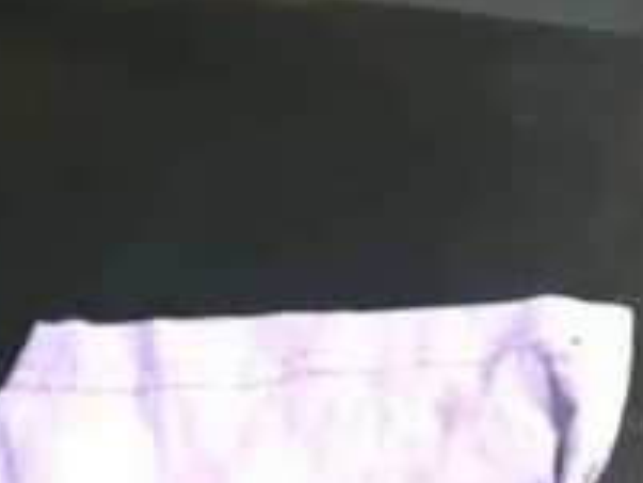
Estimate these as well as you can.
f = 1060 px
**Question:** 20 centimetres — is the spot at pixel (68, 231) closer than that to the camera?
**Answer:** no

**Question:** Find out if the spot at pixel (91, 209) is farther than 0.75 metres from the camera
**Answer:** no

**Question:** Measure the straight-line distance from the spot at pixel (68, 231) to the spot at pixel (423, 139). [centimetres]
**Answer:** roughly 10.6 centimetres

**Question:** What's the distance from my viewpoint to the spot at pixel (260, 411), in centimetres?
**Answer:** roughly 25.4 centimetres

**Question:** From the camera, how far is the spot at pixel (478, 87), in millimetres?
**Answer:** roughly 340 millimetres

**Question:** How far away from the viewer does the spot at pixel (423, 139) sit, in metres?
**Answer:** roughly 0.324 metres

